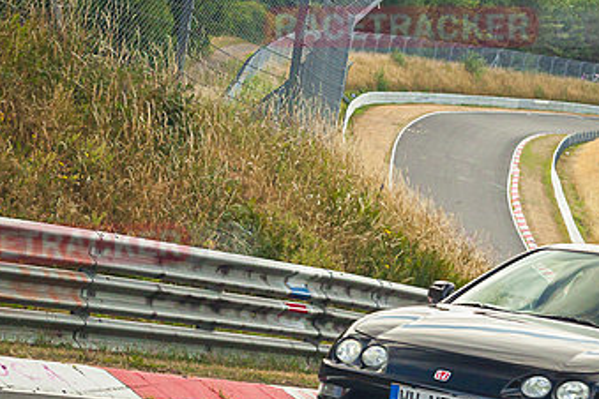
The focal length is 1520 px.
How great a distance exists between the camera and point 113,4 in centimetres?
1621

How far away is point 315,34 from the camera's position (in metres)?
18.4

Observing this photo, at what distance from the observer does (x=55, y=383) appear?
1063 cm

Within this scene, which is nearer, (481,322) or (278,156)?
(481,322)

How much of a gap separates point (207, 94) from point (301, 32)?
5.60 feet

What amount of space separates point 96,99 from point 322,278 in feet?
10.3

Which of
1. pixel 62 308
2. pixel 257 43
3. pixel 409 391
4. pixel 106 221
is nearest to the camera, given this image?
pixel 409 391

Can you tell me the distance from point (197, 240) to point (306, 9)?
12.8 feet

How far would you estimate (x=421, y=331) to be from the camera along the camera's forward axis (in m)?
8.53

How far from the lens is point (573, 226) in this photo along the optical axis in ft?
151

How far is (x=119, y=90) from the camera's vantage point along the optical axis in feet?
51.6

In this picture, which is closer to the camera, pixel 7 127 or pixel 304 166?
pixel 7 127

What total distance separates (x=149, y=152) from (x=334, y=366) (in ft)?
23.3

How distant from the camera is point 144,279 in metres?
12.7

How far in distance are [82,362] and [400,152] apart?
40.9 m

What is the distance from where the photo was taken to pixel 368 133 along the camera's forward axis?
54826mm

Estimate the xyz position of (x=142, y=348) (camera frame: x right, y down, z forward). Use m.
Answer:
(-1.30, 1.24, 12.73)

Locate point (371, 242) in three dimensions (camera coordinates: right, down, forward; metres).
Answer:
(0.82, 0.49, 17.14)

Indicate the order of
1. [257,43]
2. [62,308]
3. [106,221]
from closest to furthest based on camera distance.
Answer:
[62,308]
[106,221]
[257,43]

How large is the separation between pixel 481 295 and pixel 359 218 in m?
7.58

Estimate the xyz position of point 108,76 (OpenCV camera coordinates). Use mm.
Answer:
(-1926, -1240, 15772)

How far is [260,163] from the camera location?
657 inches

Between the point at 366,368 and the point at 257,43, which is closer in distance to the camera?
the point at 366,368
